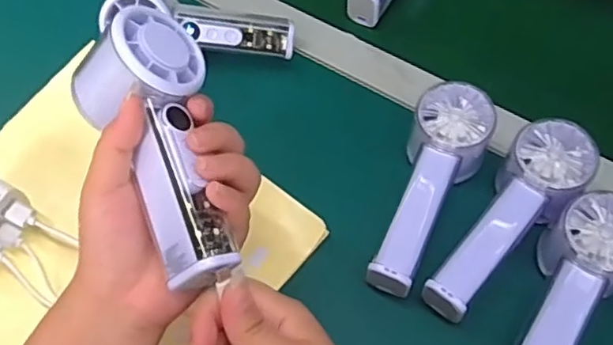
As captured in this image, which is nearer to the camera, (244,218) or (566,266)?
(244,218)

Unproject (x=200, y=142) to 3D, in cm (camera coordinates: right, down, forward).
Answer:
(-5.6, -1.6, 31.3)

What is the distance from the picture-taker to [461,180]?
44.4cm

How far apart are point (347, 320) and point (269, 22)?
24.8 centimetres

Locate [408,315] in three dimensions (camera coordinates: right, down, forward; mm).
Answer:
(72, 101, 421)

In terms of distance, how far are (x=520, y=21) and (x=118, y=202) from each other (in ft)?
1.739

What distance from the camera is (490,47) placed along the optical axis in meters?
0.691

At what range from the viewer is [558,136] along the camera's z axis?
1.337ft

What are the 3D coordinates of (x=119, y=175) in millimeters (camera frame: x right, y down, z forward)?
(-99, 1, 316)

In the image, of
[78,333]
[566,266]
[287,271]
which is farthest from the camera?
[287,271]

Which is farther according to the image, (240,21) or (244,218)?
(240,21)

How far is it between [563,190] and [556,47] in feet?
1.047

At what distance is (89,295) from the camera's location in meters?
0.315

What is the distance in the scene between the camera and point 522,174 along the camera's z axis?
406 mm

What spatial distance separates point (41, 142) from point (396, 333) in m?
0.311

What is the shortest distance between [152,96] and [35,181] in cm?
19.8

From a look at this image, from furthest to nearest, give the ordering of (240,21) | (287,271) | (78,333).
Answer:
(240,21), (287,271), (78,333)

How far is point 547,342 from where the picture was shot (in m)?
0.354

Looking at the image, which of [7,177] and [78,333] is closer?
[78,333]

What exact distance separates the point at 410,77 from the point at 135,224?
27.9cm

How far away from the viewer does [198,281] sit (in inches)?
11.73

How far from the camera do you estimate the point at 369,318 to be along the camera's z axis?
1.431 ft

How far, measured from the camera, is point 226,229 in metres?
0.315
